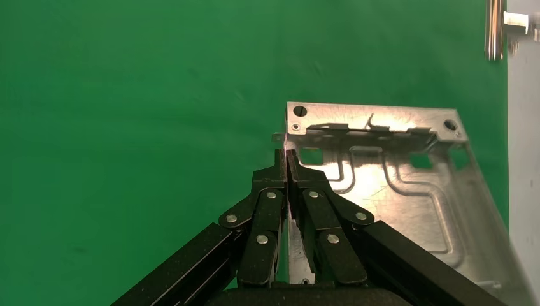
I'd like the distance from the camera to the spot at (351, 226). 100 mm.
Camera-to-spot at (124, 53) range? 248 mm.
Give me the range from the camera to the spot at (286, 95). 250 mm.
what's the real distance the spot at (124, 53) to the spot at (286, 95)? 150 mm.
